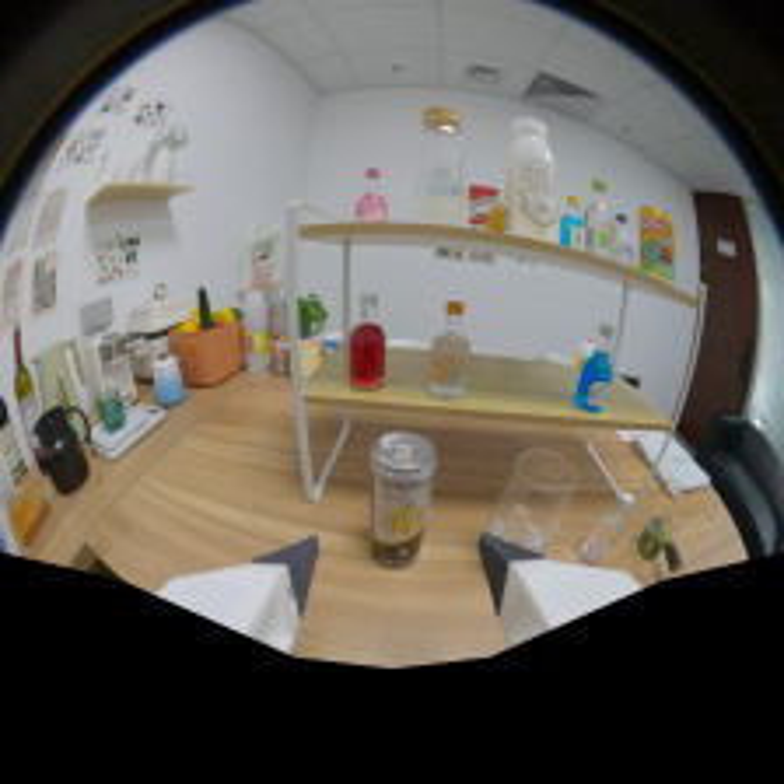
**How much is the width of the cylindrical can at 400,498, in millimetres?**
About 48 millimetres across.

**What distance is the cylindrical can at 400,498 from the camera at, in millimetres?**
239 millimetres or so.

